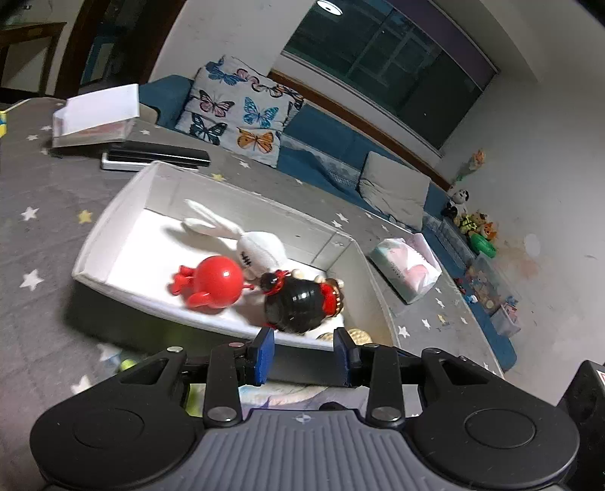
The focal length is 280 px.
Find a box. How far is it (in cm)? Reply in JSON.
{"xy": [133, 251], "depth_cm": 25.4}
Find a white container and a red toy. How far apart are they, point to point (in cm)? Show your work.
White container: at (503, 323), depth ≈ 154.8 cm
Red toy: at (217, 283), depth ≈ 23.7 cm
Offset in the image plane ≈ 148.6 cm
Depth offset = 154.8 - 23.7 = 131.1 cm
Total distance = √(offset in the image plane² + depth offset²) = √(148.6² + 131.1²) = 198.2 cm
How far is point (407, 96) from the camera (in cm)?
236.3
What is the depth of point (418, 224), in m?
2.08
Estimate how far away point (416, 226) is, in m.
2.08
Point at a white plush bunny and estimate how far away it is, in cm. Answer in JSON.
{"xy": [261, 253], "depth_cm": 29.6}
